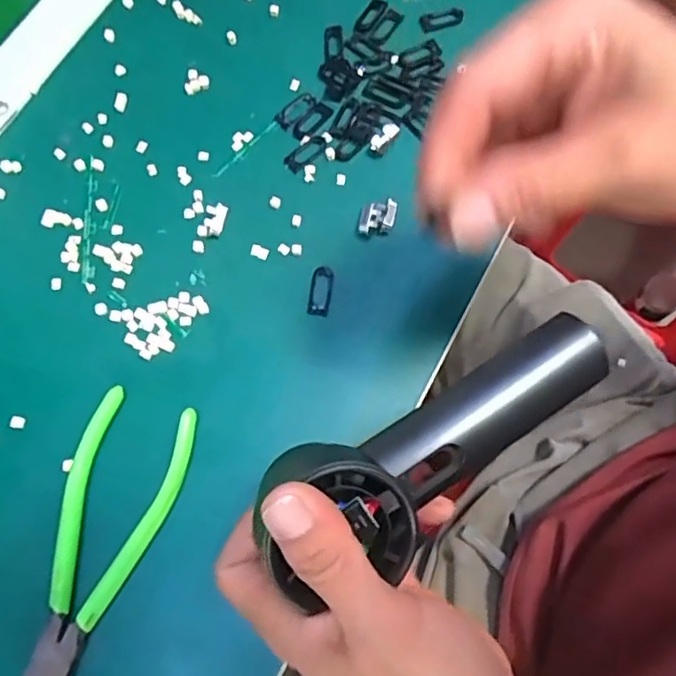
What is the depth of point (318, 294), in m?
0.333
